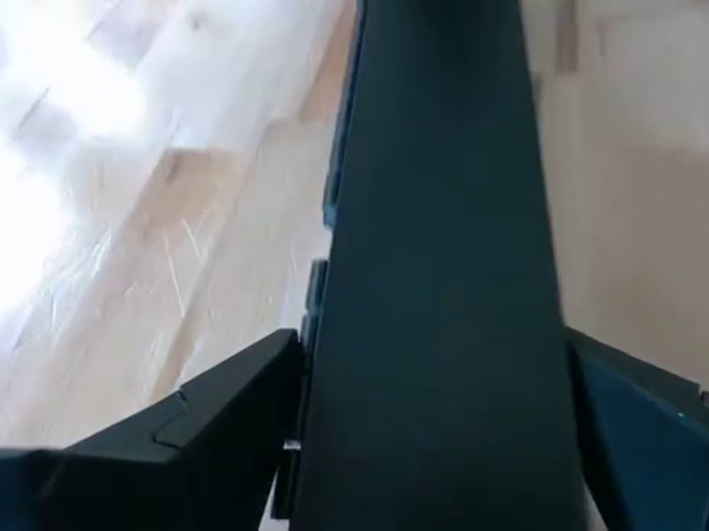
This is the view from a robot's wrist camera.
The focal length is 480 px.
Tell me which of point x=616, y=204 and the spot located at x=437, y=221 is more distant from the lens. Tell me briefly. Point x=616, y=204, by depth.
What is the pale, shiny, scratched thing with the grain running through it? It is a wooden surface, such as a floor or tabletop.
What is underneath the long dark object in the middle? A light wooden surface
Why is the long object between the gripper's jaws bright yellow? It isn't yellow; it's very dark, almost black.
